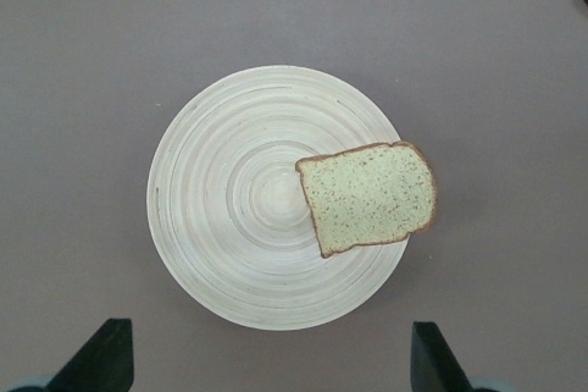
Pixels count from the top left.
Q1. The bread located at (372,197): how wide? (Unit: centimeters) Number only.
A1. 13.7

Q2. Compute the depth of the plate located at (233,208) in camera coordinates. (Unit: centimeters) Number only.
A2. 55.2

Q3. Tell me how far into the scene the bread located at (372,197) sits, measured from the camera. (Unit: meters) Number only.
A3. 0.513

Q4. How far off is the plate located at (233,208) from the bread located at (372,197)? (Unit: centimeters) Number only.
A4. 16.2

